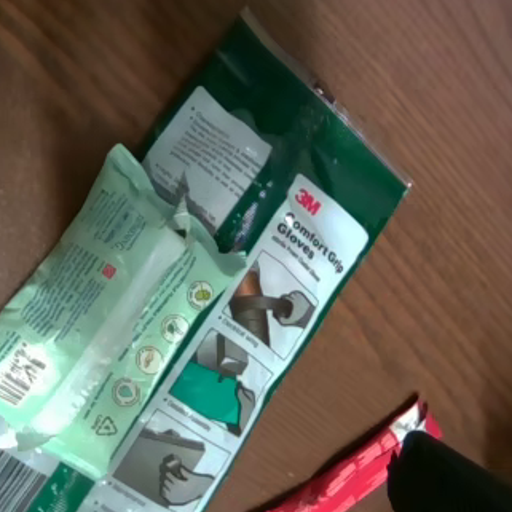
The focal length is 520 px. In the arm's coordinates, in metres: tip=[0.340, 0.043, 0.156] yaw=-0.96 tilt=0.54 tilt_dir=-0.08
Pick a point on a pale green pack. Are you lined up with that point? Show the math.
Pale green pack: pixel (64, 362)
Where the gripper would land: (72, 341)
Error right in the picture ≈ -0.003 m
Error up in the picture ≈ -0.009 m
Picture right, in the arm's axes = (cos(yaw), sin(yaw)) = (cos(-0.96), sin(-0.96)) = (0.574, -0.819)
Picture up, in the arm's axes = (-sin(yaw), cos(yaw)) = (0.819, 0.574)
Move = error right * picture right + error up * picture up = -0.003 * (0.574, -0.819) + (-0.009) * (0.819, 0.574) = (-0.009, -0.003) m
New position = tip + move = (0.340, 0.043) + (-0.009, -0.003) = (0.331, 0.040) m
Length of the move = sqrt((-0.009)^2 + (-0.003)^2) = 0.009 m
Lined up (within 0.02 m)? 0.009 < 0.02, so yes
